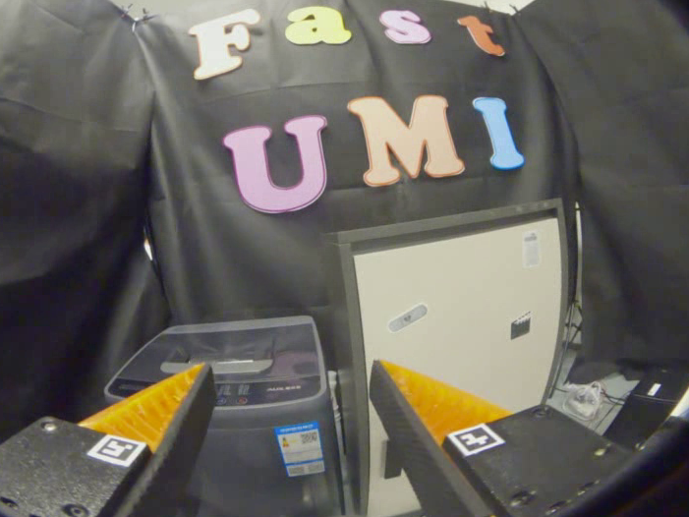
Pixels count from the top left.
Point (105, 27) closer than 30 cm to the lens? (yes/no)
No.
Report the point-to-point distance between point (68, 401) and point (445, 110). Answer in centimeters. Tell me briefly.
Close to 114.9 cm.
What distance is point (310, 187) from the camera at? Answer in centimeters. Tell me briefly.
Around 71.1 cm.
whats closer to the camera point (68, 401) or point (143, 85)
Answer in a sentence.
Point (68, 401) sits closer.
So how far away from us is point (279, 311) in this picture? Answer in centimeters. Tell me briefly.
73.1 cm or so.
